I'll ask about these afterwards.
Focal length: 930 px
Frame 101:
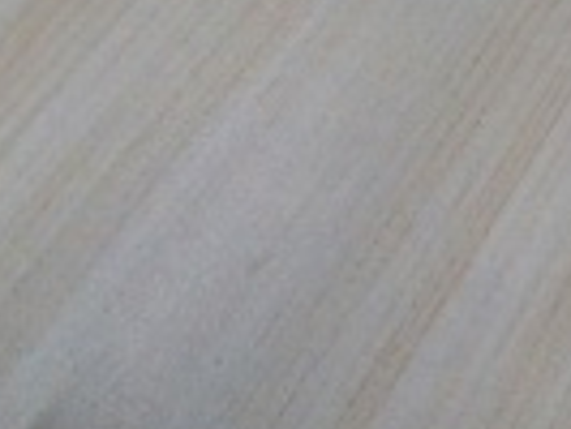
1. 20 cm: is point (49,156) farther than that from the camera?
No.
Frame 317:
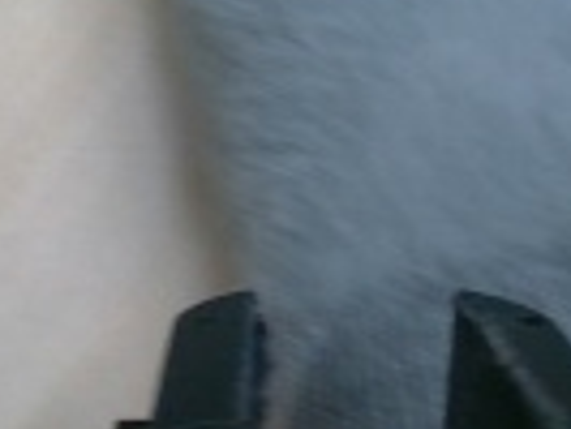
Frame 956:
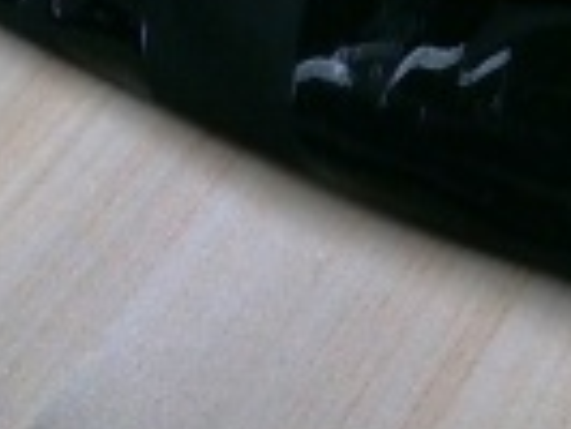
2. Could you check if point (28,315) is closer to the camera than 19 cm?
Yes.
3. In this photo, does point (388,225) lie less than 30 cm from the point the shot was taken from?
Yes.
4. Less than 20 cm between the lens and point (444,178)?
Yes.
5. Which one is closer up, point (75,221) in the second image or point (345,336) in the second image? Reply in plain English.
Point (345,336) in the second image, by the look of it.
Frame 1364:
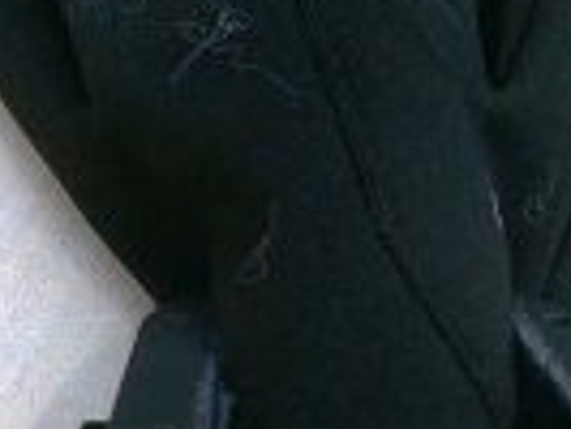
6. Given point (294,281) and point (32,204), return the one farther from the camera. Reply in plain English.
Point (32,204) is deeper.
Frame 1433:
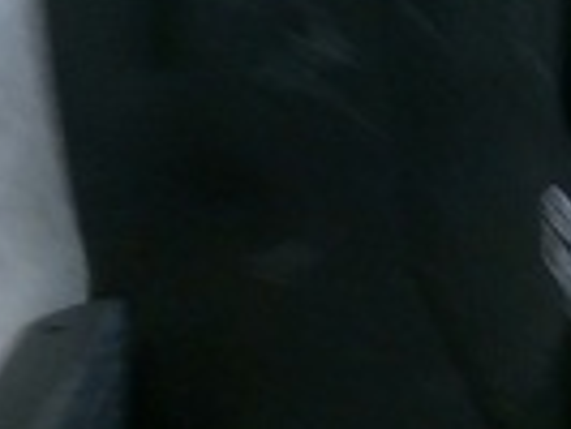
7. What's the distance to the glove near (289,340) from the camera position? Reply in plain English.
The glove near (289,340) sits about 9.9 cm away.
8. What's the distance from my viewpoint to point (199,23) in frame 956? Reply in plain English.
Roughly 12.6 cm from the viewpoint.
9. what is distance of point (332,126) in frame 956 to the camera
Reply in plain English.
Around 12.0 cm.
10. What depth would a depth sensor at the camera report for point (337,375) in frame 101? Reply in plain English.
Roughly 11.1 cm from the viewpoint.
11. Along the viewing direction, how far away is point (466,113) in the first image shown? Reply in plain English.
Somewhere near 13.3 cm.
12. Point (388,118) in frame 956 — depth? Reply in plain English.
Close to 11.2 cm.
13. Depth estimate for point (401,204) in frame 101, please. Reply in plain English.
The depth is 12.5 cm.
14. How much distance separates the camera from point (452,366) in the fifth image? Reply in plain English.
About 9.6 cm.
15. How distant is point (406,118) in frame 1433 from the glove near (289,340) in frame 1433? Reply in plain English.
The distance is about 3.1 cm.
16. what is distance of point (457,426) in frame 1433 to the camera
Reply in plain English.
Maybe 9.3 cm.
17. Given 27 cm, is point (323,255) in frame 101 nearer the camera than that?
Yes.
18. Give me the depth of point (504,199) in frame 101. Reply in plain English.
Close to 12.5 cm.
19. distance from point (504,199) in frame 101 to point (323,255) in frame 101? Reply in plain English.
That's roughly 2.6 cm.
